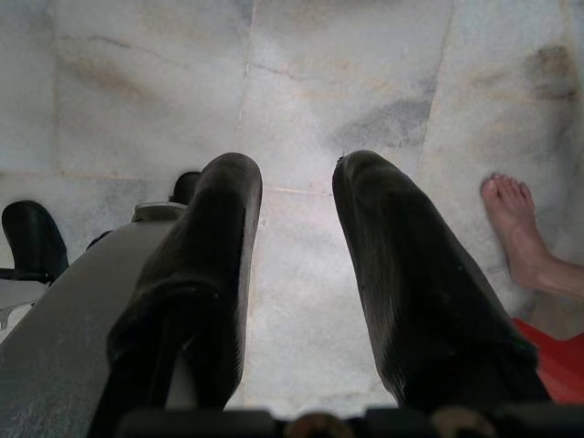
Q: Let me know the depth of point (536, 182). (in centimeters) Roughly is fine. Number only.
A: 70
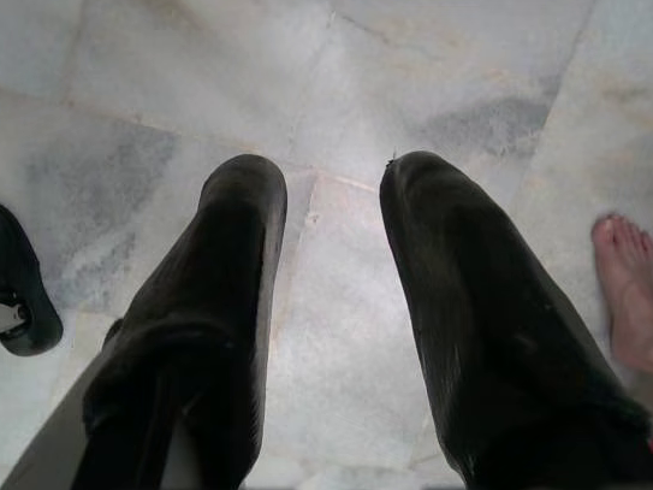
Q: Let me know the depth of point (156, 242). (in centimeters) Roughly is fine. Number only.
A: 63
